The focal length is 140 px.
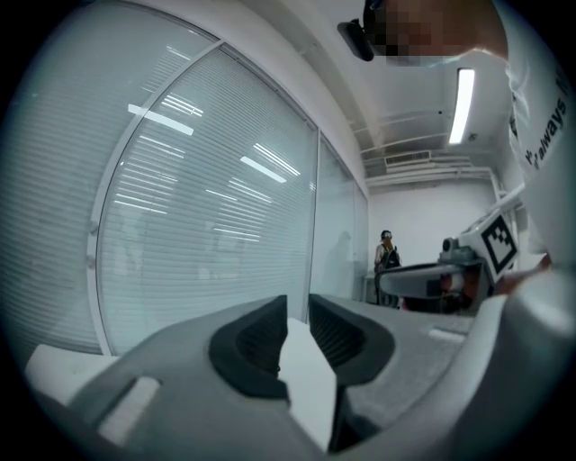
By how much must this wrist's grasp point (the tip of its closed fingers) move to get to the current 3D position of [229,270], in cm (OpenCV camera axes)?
(-32.4, 15.3, 53.8)

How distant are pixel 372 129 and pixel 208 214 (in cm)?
355.3

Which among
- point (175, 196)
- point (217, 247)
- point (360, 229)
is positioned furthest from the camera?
point (360, 229)

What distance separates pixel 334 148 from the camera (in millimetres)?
1678

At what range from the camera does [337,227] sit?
163.1 centimetres

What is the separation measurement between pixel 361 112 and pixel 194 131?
3047 mm

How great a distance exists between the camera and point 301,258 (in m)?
1.07

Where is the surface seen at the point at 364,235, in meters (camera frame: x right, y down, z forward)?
(1.580, 0.109, 2.719)

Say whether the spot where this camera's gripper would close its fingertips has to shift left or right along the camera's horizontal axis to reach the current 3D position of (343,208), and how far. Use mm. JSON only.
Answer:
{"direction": "right", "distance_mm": 724}

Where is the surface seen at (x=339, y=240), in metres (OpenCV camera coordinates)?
(0.620, 0.133, 1.655)

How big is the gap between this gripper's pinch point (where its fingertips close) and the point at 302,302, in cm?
111.7

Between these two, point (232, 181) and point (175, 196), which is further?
point (232, 181)

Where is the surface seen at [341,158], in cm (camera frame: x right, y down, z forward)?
(77.3, -108.8, 185.6)

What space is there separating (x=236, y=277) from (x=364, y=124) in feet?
12.19

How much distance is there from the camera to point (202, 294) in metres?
0.54

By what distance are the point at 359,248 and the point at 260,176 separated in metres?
2.29

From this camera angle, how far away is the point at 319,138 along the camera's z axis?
1381 millimetres

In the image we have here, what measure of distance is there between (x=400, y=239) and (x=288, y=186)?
10.945 feet

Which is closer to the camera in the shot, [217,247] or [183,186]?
[183,186]

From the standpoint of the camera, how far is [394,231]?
2937 millimetres

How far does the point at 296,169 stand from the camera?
106.5cm

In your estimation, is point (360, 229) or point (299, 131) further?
point (360, 229)

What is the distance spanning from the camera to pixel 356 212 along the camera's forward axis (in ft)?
7.69

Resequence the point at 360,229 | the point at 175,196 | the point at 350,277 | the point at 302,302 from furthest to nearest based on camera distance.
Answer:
the point at 360,229, the point at 350,277, the point at 302,302, the point at 175,196

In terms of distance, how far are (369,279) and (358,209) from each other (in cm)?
167.6

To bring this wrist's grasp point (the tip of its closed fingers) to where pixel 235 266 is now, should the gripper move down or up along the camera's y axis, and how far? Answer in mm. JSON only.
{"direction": "down", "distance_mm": 135}

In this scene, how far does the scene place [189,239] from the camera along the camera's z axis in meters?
0.52
